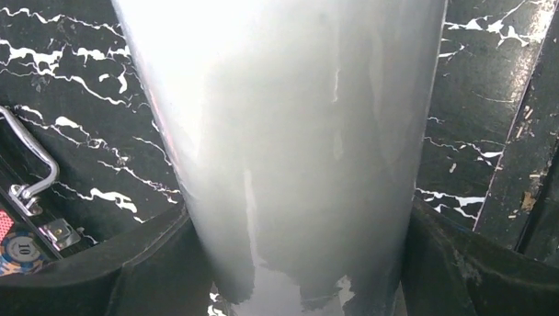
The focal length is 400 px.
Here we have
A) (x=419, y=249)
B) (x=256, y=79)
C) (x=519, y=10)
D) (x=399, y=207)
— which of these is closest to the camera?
(x=256, y=79)

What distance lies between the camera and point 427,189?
279 millimetres

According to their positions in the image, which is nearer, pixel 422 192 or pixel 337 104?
pixel 337 104

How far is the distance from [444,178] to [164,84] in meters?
0.247

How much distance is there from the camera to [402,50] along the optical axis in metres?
0.058

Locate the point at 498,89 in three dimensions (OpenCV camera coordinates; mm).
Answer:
(143, -45, 248)

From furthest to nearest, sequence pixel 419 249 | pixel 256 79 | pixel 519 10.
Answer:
1. pixel 519 10
2. pixel 419 249
3. pixel 256 79

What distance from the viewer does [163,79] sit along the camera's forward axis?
2.61 inches

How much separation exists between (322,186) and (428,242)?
0.150 feet

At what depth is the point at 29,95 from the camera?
1.293 feet

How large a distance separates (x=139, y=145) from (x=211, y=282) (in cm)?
25.3

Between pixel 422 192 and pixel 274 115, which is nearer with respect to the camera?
pixel 274 115

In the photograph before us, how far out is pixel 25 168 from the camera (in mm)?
411

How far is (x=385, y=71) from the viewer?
0.059 metres

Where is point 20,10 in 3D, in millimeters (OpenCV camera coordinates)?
(-235, -134, 376)

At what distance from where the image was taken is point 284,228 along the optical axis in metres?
0.078

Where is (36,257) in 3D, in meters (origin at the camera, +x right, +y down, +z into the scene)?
(-0.231, 0.095, 0.400)

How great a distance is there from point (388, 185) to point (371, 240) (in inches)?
0.60

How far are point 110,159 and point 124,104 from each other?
5.5 centimetres

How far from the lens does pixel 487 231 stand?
272 millimetres

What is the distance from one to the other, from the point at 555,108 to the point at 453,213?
9.6 cm

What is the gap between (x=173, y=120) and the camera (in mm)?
72

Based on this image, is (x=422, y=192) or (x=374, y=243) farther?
(x=422, y=192)
